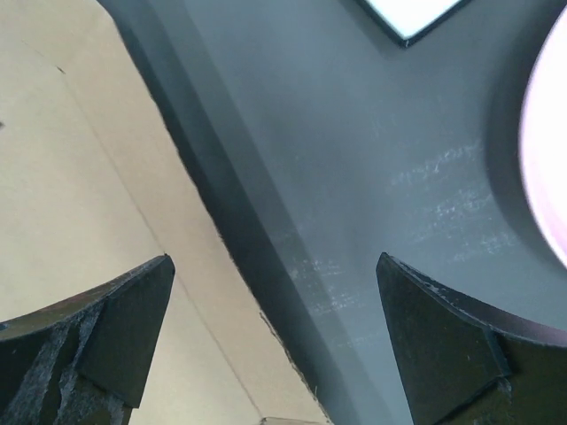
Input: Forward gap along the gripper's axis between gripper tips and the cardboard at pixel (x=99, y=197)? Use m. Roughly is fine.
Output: Looking down the gripper's axis, the fingertips are behind the cardboard at pixel (x=99, y=197) by 0.08 metres.
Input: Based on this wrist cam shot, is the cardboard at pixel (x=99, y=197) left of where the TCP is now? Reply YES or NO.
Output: YES
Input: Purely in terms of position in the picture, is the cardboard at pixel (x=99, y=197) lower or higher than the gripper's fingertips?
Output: In the picture, the cardboard at pixel (x=99, y=197) appears higher than the gripper's fingertips.
